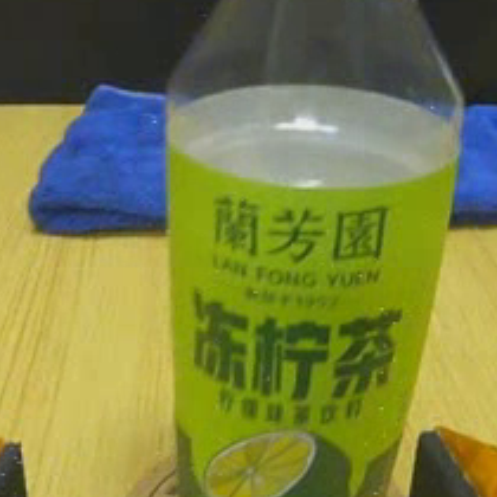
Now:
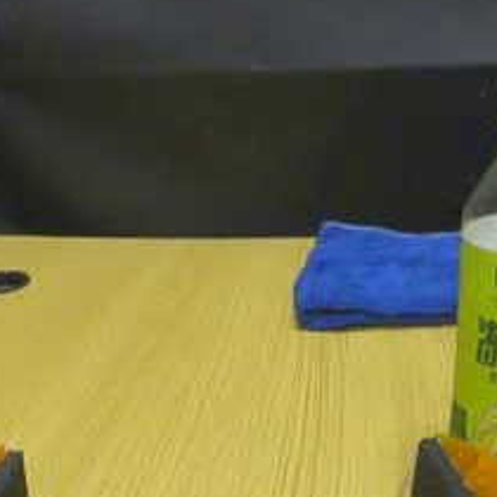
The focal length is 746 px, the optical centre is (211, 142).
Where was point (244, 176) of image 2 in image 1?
[2, 34]
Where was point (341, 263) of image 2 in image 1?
[106, 143]
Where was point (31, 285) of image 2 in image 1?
out of view
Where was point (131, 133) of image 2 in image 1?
out of view
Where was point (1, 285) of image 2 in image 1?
out of view
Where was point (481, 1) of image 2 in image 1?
out of view
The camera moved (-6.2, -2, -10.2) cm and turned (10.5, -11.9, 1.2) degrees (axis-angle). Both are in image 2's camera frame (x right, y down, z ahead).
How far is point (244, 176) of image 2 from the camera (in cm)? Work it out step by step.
Same point in image 1: (2, 34)
Lens distortion: too large to triangulate
Depth ≈ 59.0 cm
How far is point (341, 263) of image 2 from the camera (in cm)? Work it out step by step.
Same point in image 1: (106, 143)
Lens distortion: too large to triangulate
Depth ≈ 48.7 cm
